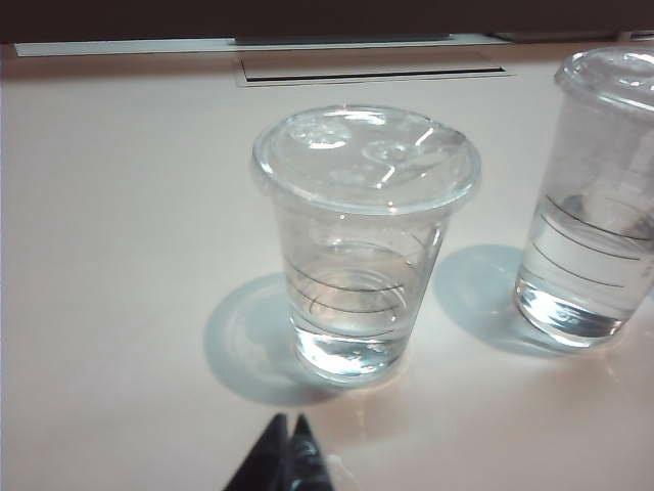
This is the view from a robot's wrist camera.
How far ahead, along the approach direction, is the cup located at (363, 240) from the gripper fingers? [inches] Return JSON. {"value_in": 3.6}
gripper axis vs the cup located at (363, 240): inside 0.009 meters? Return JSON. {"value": false}
